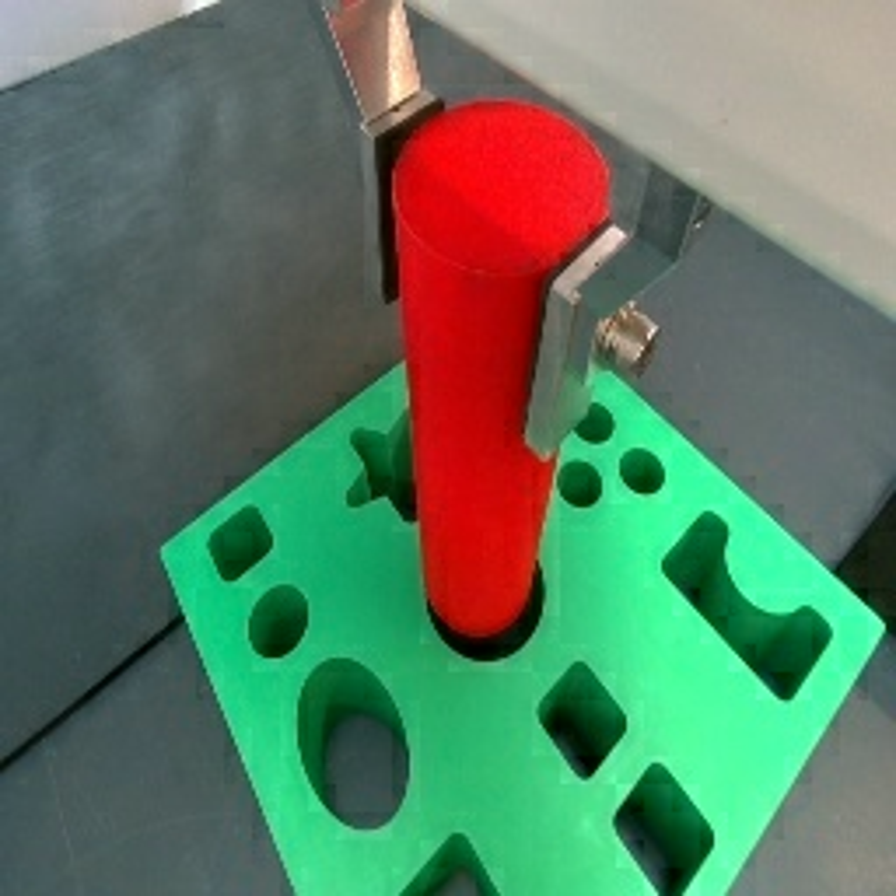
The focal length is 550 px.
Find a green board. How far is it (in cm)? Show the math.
Position in the image: (687, 659)
Endpoints: (194, 631), (880, 631)
Size in the image = 880 - 194 = 686 px
Actual size ≈ 29.0 cm
Depth = focal length × actual size / size in the image = 550 × 29.0 / 686 = 23.3 cm
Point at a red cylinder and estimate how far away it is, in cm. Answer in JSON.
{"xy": [491, 201], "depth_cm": 12.1}
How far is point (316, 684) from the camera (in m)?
0.235
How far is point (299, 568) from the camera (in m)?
0.253
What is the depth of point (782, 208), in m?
0.064
